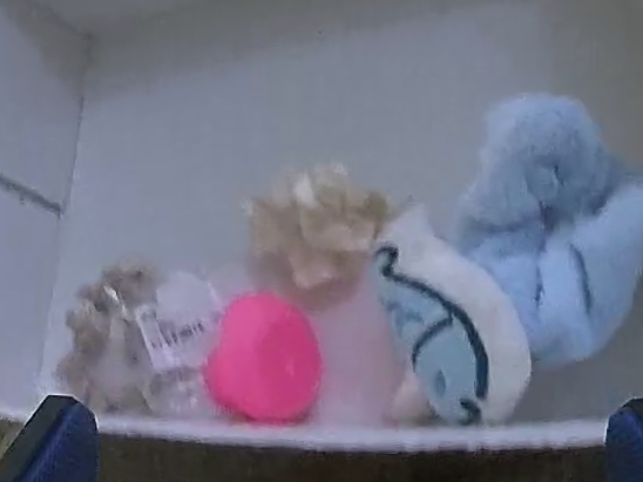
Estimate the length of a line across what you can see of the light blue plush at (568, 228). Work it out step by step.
True size ≈ 6.4 cm
Edge pixels: (486, 138), (633, 298)
Size in the image = √((633 - 486)² + (298 - 138)²) = 217 px
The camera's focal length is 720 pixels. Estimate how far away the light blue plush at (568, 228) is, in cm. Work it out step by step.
Depth = focal length · true size / size in the image = 720 · 6.4 / 217 = 21.2 cm
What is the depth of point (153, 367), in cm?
28.9
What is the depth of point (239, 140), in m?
0.328
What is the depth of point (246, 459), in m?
0.263
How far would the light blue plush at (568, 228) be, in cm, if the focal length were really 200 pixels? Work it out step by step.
Depth = focal length · true size / size in the image = 200 · 6.4 / 217 = 5.9 cm
